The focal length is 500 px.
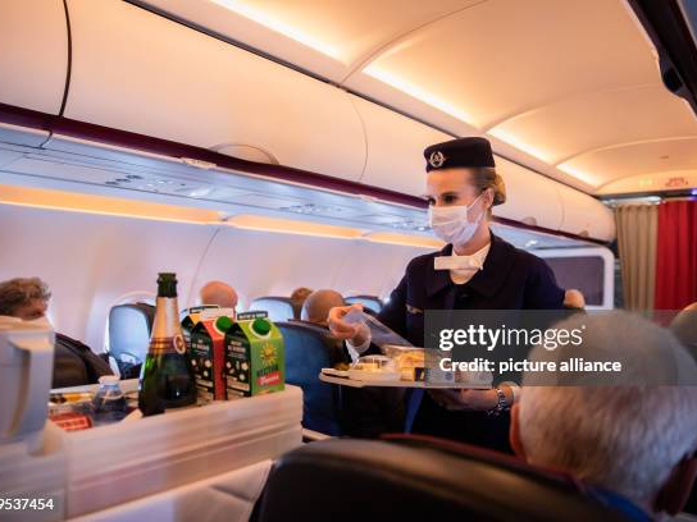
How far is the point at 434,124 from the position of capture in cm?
411

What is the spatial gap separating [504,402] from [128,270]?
4178 mm

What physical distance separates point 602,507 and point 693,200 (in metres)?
8.49

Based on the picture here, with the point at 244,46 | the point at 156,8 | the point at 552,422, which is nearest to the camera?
the point at 552,422

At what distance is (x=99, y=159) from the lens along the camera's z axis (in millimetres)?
2484

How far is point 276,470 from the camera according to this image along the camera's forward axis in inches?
28.6

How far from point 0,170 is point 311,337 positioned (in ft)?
6.68

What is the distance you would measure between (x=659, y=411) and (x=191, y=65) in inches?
90.2

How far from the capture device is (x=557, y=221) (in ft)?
21.1

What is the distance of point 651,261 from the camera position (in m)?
7.87

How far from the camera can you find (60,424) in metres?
1.02

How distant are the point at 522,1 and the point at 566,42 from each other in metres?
0.62

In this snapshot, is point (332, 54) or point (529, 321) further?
point (332, 54)

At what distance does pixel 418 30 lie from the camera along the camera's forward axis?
2.84 meters

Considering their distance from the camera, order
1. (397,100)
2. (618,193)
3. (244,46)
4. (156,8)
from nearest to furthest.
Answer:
(156,8) < (244,46) < (397,100) < (618,193)

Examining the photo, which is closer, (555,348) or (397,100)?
(555,348)

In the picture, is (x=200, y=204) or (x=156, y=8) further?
(x=200, y=204)

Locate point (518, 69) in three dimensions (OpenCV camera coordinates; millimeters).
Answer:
(1173, -1323, 3421)

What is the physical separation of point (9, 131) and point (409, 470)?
214 centimetres

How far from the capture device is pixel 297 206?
424 cm

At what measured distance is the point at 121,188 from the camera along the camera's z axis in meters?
3.45

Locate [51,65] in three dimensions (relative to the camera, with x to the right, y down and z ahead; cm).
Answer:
(-111, -73, 187)

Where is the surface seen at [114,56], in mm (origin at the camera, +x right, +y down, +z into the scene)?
(-962, -841, 2055)
